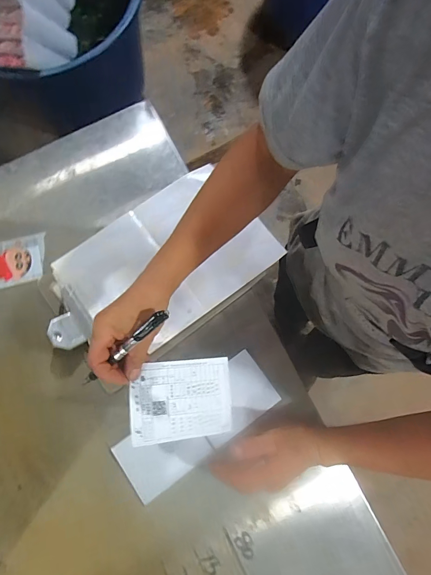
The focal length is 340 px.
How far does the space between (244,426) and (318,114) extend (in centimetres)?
41.5

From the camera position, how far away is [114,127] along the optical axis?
64.3cm

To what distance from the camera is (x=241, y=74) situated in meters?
1.49

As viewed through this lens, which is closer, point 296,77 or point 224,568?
point 296,77

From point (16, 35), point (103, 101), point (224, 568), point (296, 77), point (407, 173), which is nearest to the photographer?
point (407, 173)

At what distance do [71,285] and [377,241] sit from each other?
1.498ft

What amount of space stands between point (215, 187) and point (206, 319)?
225 mm

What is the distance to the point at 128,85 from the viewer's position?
1349 millimetres

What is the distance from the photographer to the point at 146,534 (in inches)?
19.13

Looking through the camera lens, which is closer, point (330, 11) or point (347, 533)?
point (330, 11)

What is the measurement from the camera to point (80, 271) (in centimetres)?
56.2

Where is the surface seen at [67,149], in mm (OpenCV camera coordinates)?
(-277, -258, 637)

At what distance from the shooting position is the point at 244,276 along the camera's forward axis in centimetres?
55.6

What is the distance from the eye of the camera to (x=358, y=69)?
242 mm

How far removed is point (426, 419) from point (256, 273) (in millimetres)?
300

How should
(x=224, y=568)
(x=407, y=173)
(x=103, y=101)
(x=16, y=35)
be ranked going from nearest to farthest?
(x=407, y=173)
(x=224, y=568)
(x=16, y=35)
(x=103, y=101)

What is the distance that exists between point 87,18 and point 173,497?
137.7 centimetres

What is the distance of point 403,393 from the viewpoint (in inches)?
45.60

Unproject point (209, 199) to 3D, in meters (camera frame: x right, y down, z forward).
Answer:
(-0.007, -0.104, 0.400)

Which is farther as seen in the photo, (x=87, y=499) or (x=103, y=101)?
(x=103, y=101)

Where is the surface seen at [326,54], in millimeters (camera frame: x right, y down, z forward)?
(87, -183, 268)

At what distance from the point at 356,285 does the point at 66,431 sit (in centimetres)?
46.6

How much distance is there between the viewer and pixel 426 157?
23.7cm
